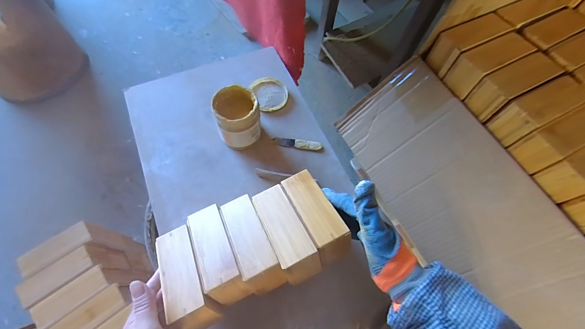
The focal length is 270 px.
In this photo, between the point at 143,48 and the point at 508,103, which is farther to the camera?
the point at 143,48

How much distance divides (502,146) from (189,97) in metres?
0.602

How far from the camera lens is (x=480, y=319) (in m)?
0.278

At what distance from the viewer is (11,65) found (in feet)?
3.060

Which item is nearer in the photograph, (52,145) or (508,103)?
(508,103)

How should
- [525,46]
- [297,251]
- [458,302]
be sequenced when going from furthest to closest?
[525,46]
[297,251]
[458,302]

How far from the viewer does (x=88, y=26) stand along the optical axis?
1241 millimetres

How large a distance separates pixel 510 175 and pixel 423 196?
0.425ft

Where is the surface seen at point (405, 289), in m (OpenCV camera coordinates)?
(0.127, 0.141, 0.307)

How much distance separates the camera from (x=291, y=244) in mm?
363

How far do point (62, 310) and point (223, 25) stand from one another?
118.8 centimetres

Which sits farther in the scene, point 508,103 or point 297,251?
point 508,103

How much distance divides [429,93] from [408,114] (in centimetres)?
4.8

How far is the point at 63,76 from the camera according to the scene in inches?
41.64

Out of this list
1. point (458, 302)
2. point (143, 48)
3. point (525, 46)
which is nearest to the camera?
point (458, 302)

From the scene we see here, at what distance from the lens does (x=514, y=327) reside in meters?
0.298

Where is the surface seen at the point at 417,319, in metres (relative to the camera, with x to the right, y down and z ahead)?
(0.135, 0.167, 0.294)

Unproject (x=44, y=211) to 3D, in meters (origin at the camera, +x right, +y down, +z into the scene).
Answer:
(-0.819, 0.154, 0.900)

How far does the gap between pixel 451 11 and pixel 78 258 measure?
0.790m

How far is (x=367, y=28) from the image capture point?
3.308ft

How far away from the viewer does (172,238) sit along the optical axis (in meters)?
0.395

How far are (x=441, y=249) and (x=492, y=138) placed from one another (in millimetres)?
202

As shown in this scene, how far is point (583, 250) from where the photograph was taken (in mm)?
369
